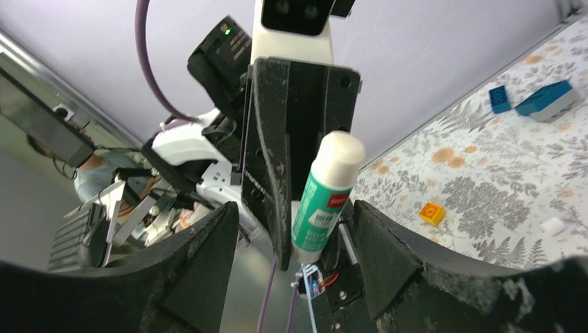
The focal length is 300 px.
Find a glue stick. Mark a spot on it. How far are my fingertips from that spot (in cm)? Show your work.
Where the fingertips would meet: at (295, 206), depth ≈ 14.9 cm
Glue stick: at (338, 162), depth ≈ 11.1 cm
Ahead = object depth − fingertip depth = 11.1 − 14.9 = -3.8 cm
Right of the fingertips ≈ 1.6 cm
Down from the fingertips ≈ -2.1 cm
Straight-line distance = √(ahead² + right² + down²) = √((-3.8)² + 1.6² + (-2.1)²) = 4.6 cm
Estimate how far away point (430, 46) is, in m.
0.735
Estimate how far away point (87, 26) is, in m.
0.622
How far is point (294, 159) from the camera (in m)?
0.213
